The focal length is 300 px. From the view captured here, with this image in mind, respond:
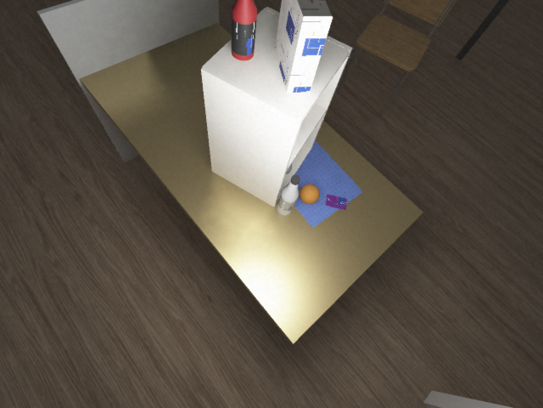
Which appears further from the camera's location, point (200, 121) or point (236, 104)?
point (200, 121)

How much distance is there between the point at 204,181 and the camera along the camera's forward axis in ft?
3.87

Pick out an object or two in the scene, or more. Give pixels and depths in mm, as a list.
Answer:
- box (301, 41): 634 mm
- bottle (288, 196): 1028 mm
- card (336, 201): 1212 mm

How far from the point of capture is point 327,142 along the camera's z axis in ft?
4.40

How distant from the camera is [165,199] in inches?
72.46

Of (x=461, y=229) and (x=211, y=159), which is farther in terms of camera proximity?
(x=461, y=229)

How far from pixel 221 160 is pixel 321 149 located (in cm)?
47.1

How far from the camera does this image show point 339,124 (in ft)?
7.48

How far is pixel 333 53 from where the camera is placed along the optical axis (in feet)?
2.79

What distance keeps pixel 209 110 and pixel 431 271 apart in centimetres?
167.3

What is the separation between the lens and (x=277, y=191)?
1057 millimetres

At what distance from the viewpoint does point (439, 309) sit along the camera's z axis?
1.75 metres

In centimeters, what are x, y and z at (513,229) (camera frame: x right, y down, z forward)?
(167.4, 17.9, 205.8)

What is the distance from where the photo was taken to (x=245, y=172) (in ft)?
3.51

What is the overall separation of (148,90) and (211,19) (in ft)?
1.84

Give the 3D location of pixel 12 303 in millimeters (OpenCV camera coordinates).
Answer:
(-1304, 497, 1499)

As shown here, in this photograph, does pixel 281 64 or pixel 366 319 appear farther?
pixel 366 319

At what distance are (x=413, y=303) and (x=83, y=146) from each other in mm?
2269
